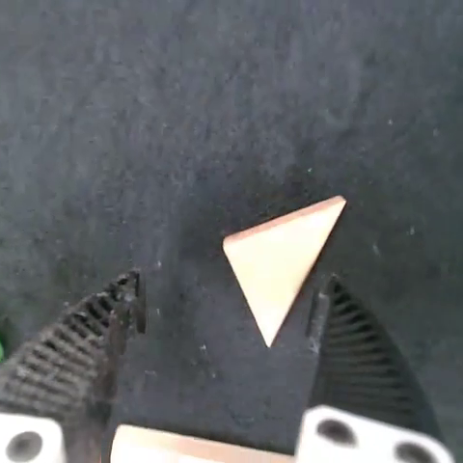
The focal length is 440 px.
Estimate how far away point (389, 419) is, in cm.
7.9
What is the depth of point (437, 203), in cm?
12.7
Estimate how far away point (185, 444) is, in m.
0.16
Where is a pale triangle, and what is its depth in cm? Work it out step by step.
Pixel: (280, 260)
Endpoints: (234, 233), (308, 273)
Apparent size = sqrt((308 - 234)^2 + (273 - 233)^2) = 84 px
Real size: about 2.5 cm
Distance from the camera = focal length * real size / apparent size = 440 * 2.5 / 84 = 13.1 cm
